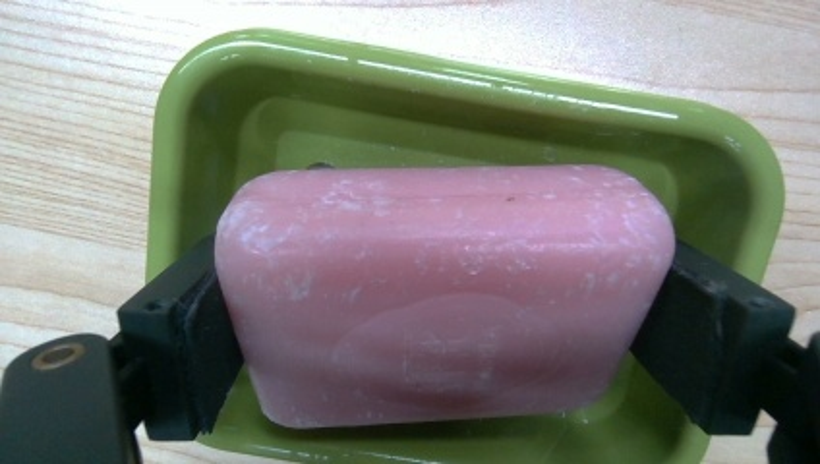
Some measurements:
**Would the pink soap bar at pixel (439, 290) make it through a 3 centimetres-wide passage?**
nope

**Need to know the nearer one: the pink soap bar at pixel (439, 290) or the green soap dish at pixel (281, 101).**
pink soap bar

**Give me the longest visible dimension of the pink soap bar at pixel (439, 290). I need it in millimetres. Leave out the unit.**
71

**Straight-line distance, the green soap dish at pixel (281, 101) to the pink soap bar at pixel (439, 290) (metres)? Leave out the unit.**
0.063

